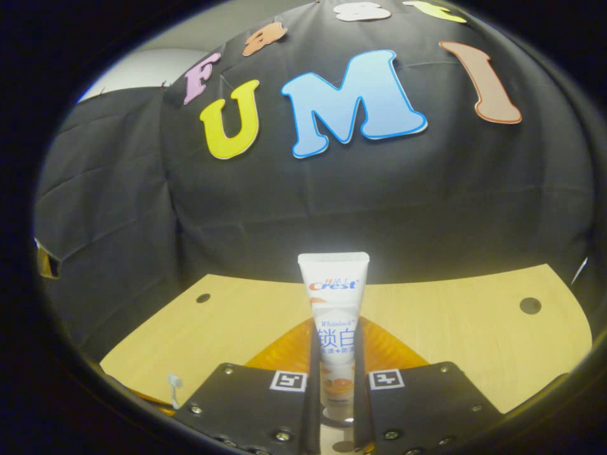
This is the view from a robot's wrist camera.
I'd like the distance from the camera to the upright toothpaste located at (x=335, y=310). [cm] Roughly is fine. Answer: ~11 centimeters
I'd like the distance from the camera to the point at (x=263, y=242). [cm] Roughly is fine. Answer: ~64 centimeters
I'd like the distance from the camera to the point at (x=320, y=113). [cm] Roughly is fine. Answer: ~43 centimeters
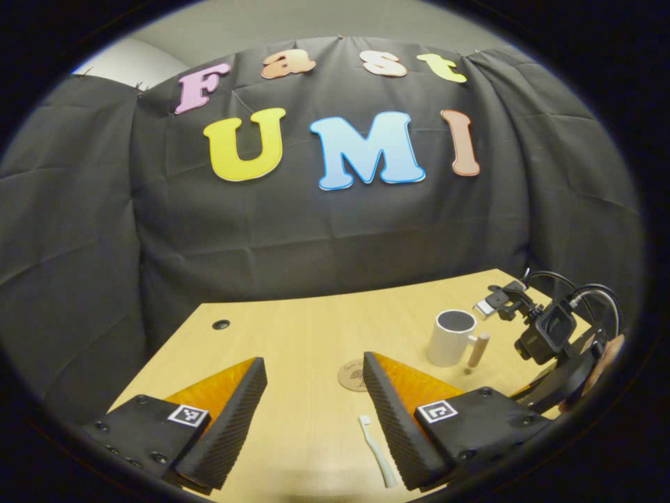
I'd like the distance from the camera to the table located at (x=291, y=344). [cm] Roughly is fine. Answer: ~53 centimeters
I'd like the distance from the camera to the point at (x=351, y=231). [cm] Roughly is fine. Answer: ~87 centimeters
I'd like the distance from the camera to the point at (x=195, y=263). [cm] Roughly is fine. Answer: ~88 centimeters
